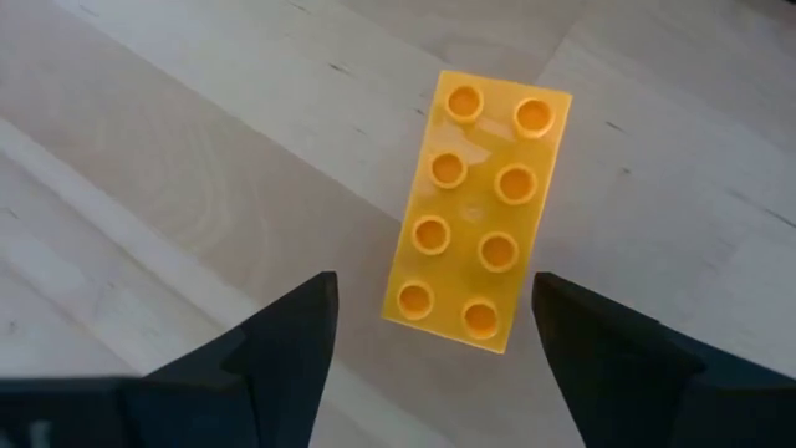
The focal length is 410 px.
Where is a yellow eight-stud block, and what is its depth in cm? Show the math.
Location: (479, 213)
Endpoints: (441, 336), (507, 81)
Size in the image = √((507 − 441)² + (336 − 81)²) = 263 px
Physical size ≈ 6.1 cm
Depth = focal length × physical size / size in the image = 410 × 6.1 / 263 = 9.5 cm
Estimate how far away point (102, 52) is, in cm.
13.8
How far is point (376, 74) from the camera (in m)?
0.120
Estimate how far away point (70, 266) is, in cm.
14.3
